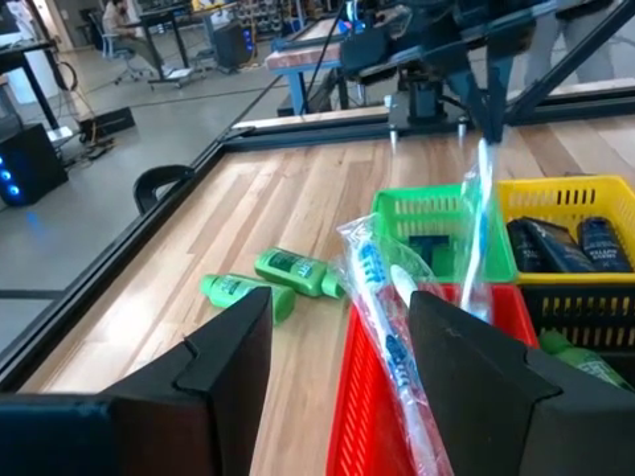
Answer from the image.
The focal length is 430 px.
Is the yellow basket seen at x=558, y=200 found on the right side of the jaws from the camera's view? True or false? True
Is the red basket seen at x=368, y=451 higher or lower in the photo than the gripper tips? The red basket seen at x=368, y=451 is lower in the photo.
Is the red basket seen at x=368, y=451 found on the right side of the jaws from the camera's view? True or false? True
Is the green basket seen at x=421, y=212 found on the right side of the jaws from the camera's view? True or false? True
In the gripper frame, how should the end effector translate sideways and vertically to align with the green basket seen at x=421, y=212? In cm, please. The in-plane displacement from the gripper axis to the green basket seen at x=421, y=212 amounts to 11.2 cm right and 7.0 cm down.
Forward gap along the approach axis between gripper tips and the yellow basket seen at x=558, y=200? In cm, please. Around 30.3 cm forward.
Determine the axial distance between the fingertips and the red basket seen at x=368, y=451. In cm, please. About 9.9 cm along the axis.
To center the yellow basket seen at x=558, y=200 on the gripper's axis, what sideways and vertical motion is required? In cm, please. Move the gripper 23.4 cm right and 4.7 cm down.
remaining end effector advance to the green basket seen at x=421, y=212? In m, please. It's 0.339 m.
